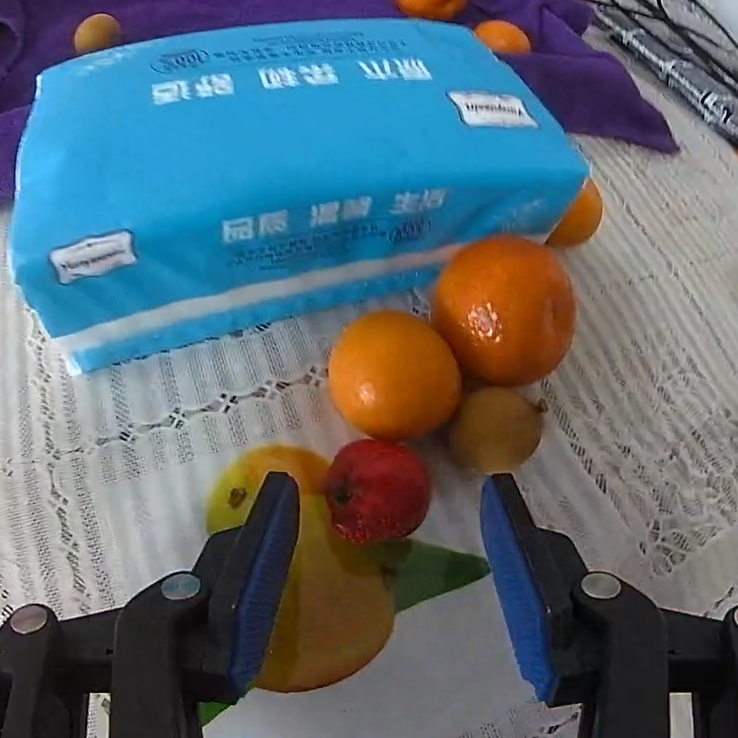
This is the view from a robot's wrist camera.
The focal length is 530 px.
would the small red fruit be more than 2 inches across
Return a boolean.
False
How far is the small red fruit from where the picture was taken (inches)? No need to be exact. Digits only.
5
